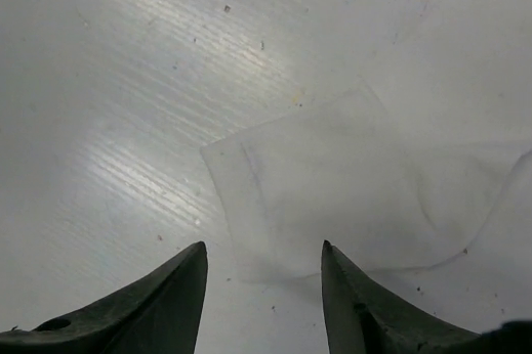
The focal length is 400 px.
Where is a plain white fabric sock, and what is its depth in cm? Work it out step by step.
Position in the image: (393, 171)
Edges: (376, 64), (485, 218)
Span in pixels = √((485 − 376)² + (218 − 64)²) = 189 px
Actual span ≈ 9.9 cm
Distance = focal length × actual span ÷ span in pixels = 400 × 9.9 ÷ 189 = 21.0 cm
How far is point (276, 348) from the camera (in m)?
0.23
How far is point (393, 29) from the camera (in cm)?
20.1
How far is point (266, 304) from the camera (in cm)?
22.7
